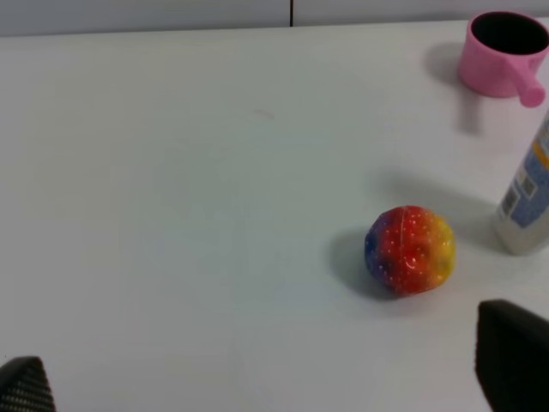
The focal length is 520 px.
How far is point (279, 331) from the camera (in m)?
0.390
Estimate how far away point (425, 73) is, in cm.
59.9
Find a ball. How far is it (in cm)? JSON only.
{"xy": [411, 249], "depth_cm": 37.0}
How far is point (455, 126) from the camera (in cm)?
54.2
